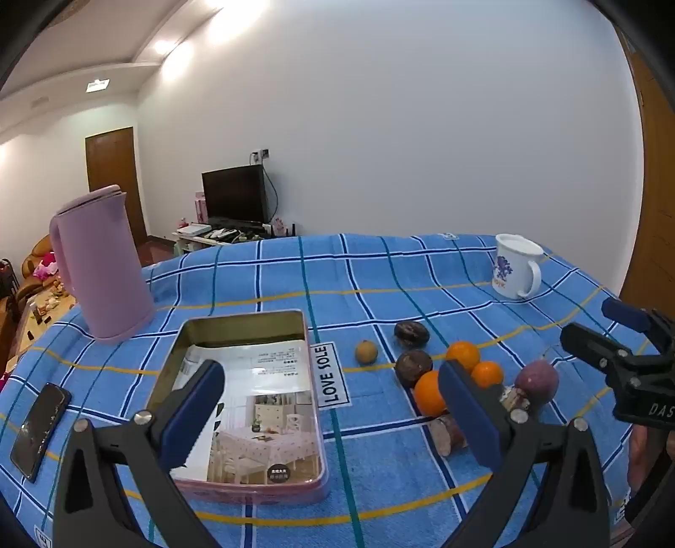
please estimate depth for pixel 474,109
(A) 135cm
(B) 89cm
(C) 312cm
(D) 205cm
B
what depth is pixel 408,230 at
(A) 138cm
(B) 66cm
A
Between pixel 355,74 and pixel 350,372, which is at greater depth?
(A) pixel 350,372
(B) pixel 355,74
B
Next, the distance between pixel 487,184 and pixel 350,372.
(A) 203cm
(B) 124cm
B
Tell me the distance from the viewpoint to pixel 288,118.
(A) 50cm
(B) 101cm
(C) 71cm
(D) 145cm
D
How distant is pixel 474,369 from pixel 474,109?
(A) 223cm
(B) 130cm
B
Let me know whether pixel 487,184 is farther from the camera than 210cm.
(A) Yes
(B) No
B
